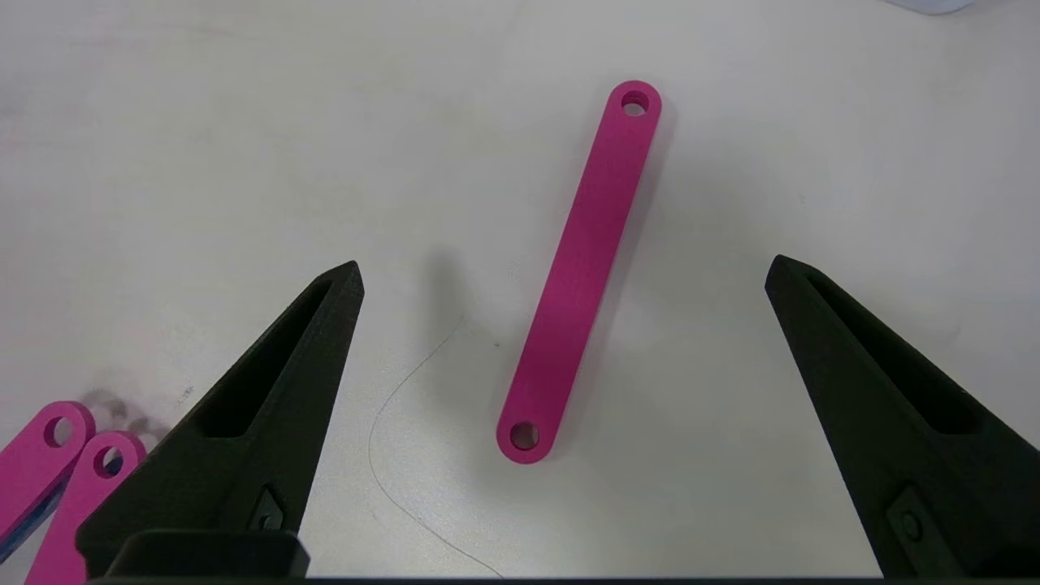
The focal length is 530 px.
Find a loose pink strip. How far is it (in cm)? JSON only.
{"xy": [578, 272], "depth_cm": 16.7}
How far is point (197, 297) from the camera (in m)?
0.181
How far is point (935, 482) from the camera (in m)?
0.073
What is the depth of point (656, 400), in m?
0.166
